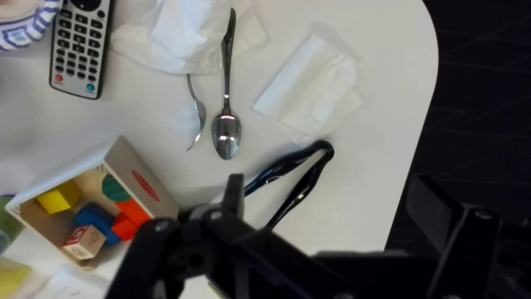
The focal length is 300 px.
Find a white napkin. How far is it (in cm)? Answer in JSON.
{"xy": [308, 100], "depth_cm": 38.7}
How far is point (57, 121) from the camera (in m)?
0.36
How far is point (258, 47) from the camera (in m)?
0.35
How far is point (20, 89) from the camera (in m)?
0.34
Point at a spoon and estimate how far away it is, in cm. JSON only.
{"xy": [225, 123], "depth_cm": 37.2}
